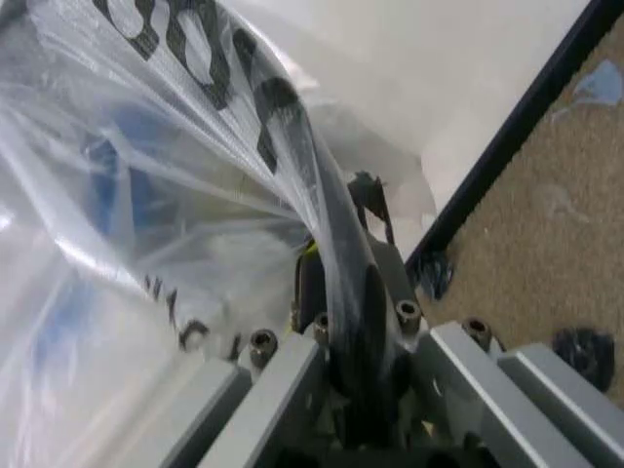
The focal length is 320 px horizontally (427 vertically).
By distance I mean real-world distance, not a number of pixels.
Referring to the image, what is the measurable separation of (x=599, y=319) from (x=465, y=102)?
251 millimetres

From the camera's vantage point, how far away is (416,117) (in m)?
0.419

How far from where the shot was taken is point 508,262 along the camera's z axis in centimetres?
46.2

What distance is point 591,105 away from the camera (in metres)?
0.413

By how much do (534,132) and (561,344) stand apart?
22.8cm

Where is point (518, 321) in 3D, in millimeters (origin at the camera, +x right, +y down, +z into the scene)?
(291, 90, 437)

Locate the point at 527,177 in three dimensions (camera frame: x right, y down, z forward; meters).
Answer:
(0.320, -0.063, 0.460)

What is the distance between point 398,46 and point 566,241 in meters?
0.291

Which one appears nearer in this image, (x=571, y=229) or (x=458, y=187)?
(x=571, y=229)

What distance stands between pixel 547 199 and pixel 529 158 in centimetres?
5.5

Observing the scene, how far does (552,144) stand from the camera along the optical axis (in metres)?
0.441

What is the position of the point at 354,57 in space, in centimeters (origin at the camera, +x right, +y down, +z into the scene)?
(5.2, -15.3, 36.3)

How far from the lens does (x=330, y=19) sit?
13.43 inches

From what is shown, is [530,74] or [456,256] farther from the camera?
[456,256]

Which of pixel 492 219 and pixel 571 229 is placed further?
pixel 492 219

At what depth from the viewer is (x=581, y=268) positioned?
391 millimetres

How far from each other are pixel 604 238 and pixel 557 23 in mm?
210

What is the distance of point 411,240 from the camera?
533 millimetres

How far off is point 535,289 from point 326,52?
0.364 meters

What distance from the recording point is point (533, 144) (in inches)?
18.15

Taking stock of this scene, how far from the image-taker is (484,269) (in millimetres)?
490
